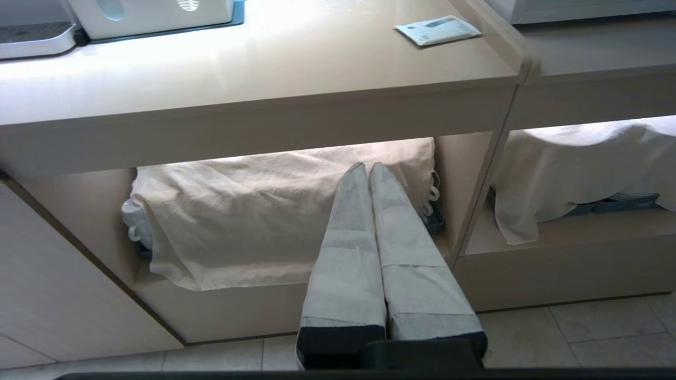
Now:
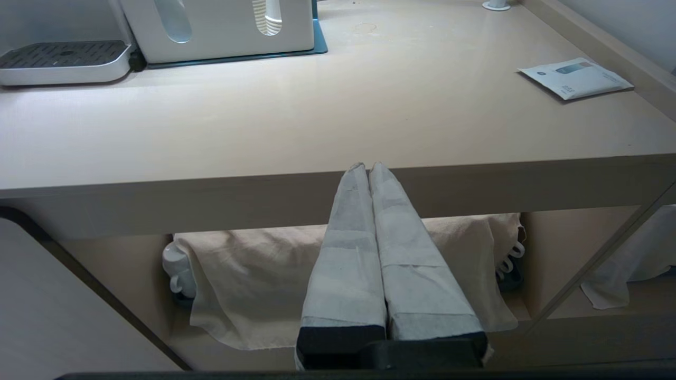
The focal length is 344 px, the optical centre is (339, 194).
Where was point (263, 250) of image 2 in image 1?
[207, 201]
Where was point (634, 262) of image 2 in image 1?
[537, 200]
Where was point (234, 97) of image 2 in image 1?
[156, 60]
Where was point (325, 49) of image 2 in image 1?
[242, 21]
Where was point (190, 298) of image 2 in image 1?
[149, 249]
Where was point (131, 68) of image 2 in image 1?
[76, 43]
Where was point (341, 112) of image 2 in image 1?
[238, 65]
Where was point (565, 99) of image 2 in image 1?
[420, 45]
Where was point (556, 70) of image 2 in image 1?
[426, 25]
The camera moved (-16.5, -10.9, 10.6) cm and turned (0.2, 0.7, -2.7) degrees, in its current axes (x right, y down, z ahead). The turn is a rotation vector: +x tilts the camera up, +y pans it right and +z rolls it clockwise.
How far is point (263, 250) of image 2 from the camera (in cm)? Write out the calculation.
Same point in image 1: (207, 201)
Lens distortion: small
Without the rotation = (207, 201) rotated by (-0.2, -0.7, 2.7) degrees = (202, 196)
Shift in x = 202 - 263 = -61 px
Pixels from centre = 202 - 339 = -137 px
Depth = (focal length * move right - pixels from centre * move ahead) / shift = (344 * (-16.5) - (-137) * 10.6) / (-61) = (-5676 - (-1452.2)) / (-61) = -4223.8 / (-61) = 69.2 cm
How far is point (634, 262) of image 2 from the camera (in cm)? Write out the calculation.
Same point in image 1: (537, 200)
Lens distortion: small
Without the rotation = (537, 200) rotated by (-0.2, -0.7, 2.7) degrees = (531, 210)
Shift in x = 531 - 634 = -103 px
Pixels from centre = 531 - 339 = 192 px
Depth = (focal length * move right - pixels from centre * move ahead) / shift = (344 * (-16.5) - 192 * 10.6) / (-103) = (-5676 - 2035.2) / (-103) = -7711.2 / (-103) = 74.9 cm
